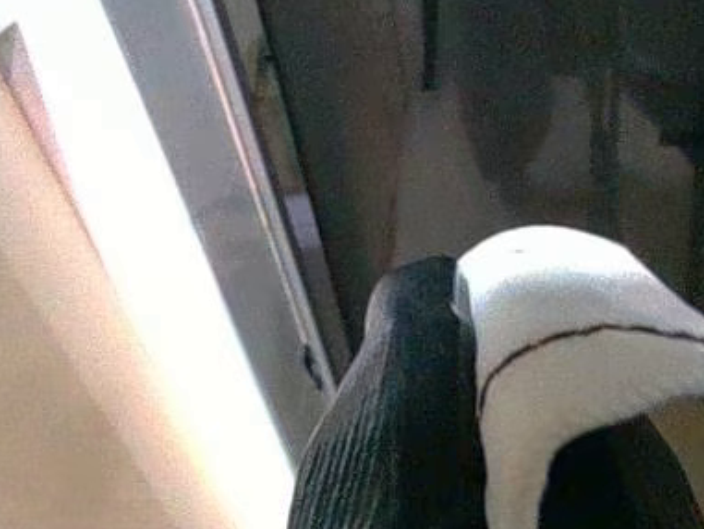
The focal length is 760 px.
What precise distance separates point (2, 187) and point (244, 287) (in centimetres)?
21.5

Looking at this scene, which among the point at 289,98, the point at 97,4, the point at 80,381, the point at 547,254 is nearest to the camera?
the point at 547,254

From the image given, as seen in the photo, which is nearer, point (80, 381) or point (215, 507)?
point (80, 381)

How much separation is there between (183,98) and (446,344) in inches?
19.61

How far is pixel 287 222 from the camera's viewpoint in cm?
71.4

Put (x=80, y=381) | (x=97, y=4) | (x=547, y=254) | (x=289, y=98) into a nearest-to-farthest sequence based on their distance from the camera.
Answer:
(x=547, y=254)
(x=97, y=4)
(x=80, y=381)
(x=289, y=98)

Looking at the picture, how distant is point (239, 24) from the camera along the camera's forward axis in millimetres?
614

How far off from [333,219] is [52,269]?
29.1cm

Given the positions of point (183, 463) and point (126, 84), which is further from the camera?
point (183, 463)

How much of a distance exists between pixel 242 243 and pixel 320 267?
152mm

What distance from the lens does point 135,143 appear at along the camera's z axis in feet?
1.635

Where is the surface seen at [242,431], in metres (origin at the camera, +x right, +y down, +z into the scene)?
(-0.097, 0.149, 0.688)

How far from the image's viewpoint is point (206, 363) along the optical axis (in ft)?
2.070

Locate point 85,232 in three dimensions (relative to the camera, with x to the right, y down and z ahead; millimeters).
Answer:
(-187, -23, 541)

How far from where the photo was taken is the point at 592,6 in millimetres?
574

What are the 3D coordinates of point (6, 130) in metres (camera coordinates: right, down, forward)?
(-0.210, -0.082, 0.467)

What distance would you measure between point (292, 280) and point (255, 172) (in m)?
0.125

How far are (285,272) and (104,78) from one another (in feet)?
0.968

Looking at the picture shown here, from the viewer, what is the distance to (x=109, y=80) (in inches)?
18.51

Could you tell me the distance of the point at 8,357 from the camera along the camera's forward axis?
46.7 centimetres

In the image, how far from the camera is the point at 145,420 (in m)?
0.608

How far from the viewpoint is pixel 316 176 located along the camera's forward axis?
2.301ft

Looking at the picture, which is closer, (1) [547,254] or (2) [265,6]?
(1) [547,254]
